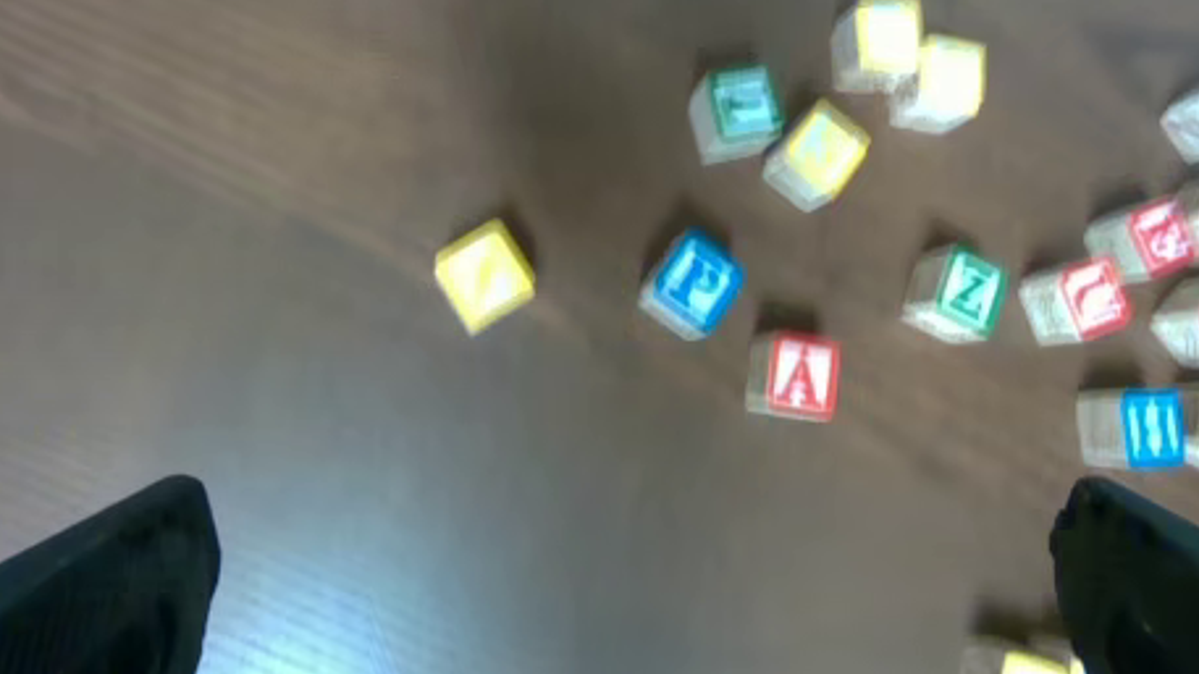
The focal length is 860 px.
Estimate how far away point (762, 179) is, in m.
0.399
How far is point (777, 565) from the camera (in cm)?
36.7
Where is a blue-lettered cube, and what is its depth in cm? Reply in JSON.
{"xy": [693, 281], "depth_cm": 35.3}
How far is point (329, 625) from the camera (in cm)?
33.1
